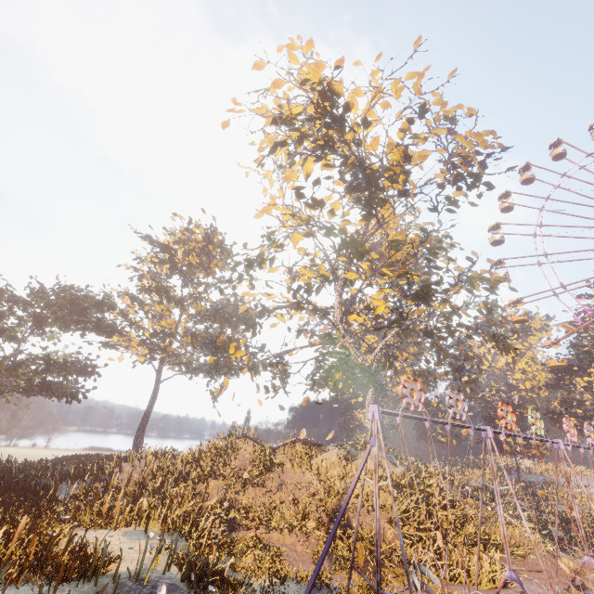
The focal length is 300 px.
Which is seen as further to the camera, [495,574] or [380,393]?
[380,393]

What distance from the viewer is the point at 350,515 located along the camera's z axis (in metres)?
16.0

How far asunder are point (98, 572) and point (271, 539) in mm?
10435

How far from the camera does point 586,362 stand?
37.5 meters

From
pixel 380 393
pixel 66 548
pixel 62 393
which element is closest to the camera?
pixel 66 548

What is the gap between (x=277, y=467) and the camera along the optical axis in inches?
769

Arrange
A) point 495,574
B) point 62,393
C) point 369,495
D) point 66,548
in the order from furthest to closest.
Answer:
point 62,393, point 369,495, point 495,574, point 66,548

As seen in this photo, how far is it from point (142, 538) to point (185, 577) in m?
3.32

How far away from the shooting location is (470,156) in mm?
16844

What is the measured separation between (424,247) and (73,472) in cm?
2820

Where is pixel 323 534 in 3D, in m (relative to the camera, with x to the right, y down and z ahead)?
(1.31, 11.78, 14.76)

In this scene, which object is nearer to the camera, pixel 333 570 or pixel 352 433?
pixel 333 570

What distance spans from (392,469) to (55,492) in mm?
19479

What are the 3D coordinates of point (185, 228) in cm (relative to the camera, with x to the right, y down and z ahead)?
(-1532, -935, 4069)

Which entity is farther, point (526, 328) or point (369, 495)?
point (526, 328)

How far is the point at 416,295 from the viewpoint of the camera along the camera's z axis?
21312 mm

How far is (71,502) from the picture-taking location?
14.4 m

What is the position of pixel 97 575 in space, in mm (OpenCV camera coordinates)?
(-5373, 7527, 8016)

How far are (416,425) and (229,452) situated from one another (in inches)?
1787

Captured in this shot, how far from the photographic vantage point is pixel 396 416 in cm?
955

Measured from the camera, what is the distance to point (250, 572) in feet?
37.5

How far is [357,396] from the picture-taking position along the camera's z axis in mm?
58750

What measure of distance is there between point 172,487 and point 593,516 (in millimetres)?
39487
